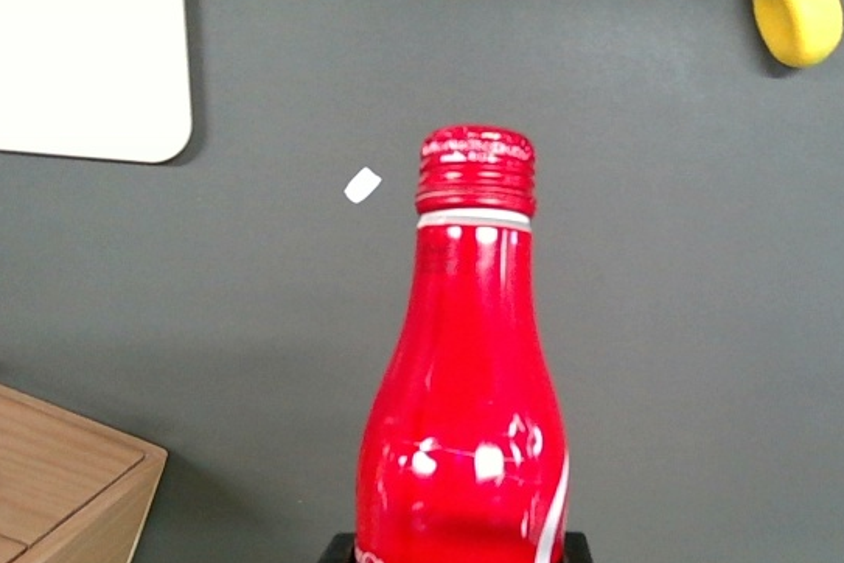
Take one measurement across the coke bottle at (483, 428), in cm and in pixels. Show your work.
Actual size ~ 4.5 cm
Endpoints: (367, 426), (562, 431)
Size in pixels = sqrt((562 - 367)**2 + (431 - 426)**2) = 195 px
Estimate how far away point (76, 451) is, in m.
0.50
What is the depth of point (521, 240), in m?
0.14
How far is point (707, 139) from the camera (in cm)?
51.3
